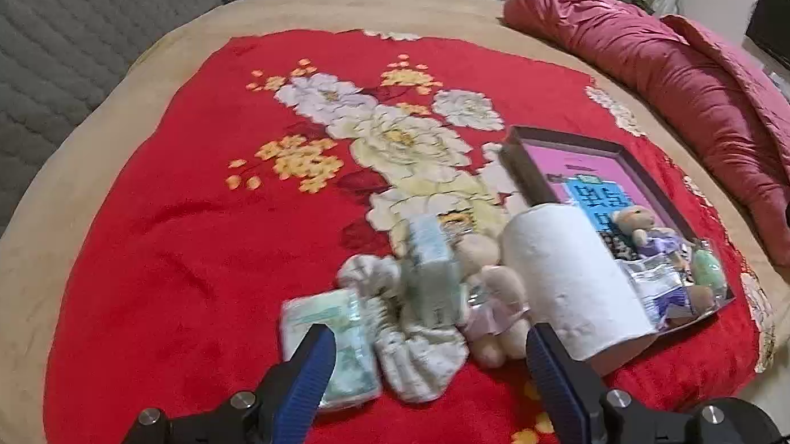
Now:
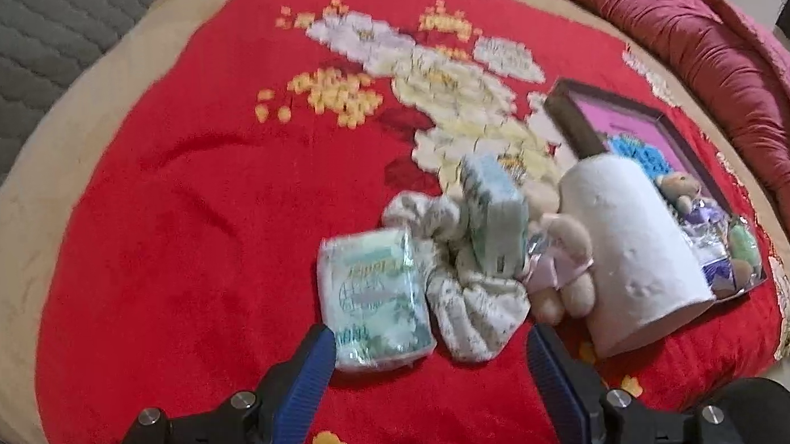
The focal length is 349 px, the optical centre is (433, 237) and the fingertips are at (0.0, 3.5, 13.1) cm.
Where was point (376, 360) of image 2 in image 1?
[330, 402]
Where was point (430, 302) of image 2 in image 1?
[377, 351]
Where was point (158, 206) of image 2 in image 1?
[144, 268]
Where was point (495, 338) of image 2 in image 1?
[435, 382]
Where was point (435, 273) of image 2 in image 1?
[382, 325]
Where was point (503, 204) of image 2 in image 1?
[433, 265]
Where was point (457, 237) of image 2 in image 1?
[400, 294]
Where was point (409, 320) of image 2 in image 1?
[355, 369]
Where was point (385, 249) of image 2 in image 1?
[335, 308]
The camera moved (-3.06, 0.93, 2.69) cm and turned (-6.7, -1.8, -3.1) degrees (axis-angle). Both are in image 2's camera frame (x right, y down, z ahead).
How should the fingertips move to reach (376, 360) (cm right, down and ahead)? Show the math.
Same point in image 1: (330, 402)
Lens distortion: too large to triangulate
Depth ≈ 16.5 cm
Right of the camera ≈ -2.8 cm
Down from the camera ≈ 6.1 cm
Offset = (right, down, depth) - fingertips = (-2.8, 6.1, 16.5) - (0.0, 3.5, 13.1) = (-2.8, 2.6, 3.4) cm
Would the fingertips close on that exact spot? no
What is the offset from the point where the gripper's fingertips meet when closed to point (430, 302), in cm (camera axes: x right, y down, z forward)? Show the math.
Same point in image 1: (377, 351)
Lens distortion: too large to triangulate
Depth ≈ 19.7 cm
Right of the camera = (x - centre x) · depth / focal length = (430 - 433) · 19.7 / 349 = -0.2 cm
Down from the camera = (y - centre y) · depth / focal length = (302 - 237) · 19.7 / 349 = 3.7 cm
Offset = (right, down, depth) - fingertips = (-0.2, 3.7, 19.7) - (0.0, 3.5, 13.1) = (-0.2, 0.2, 6.6) cm
Would the fingertips close on that exact spot? no
